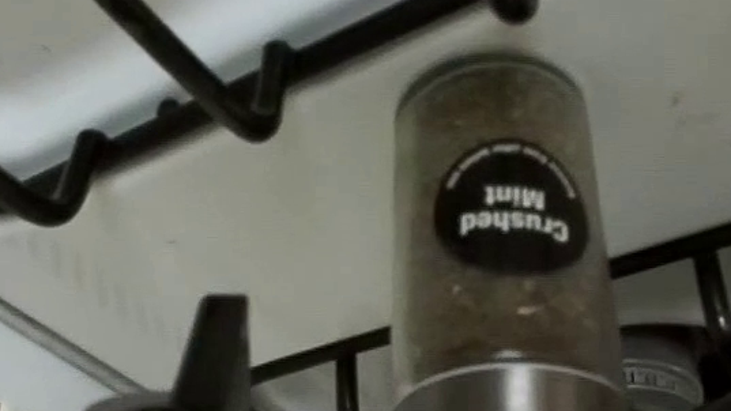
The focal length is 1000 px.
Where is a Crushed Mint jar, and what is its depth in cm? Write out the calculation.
Position in the image: (505, 272)
Endpoints: (392, 315), (609, 280)
Span in the image = √((609 − 392)² + (315 − 280)²) = 220 px
Real span ≈ 4.1 cm
Distance from the camera = focal length × real span ÷ span in the image = 1000 × 4.1 ÷ 220 = 18.6 cm
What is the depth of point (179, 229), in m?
0.270
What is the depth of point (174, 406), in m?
0.122
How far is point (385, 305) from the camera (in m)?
0.296
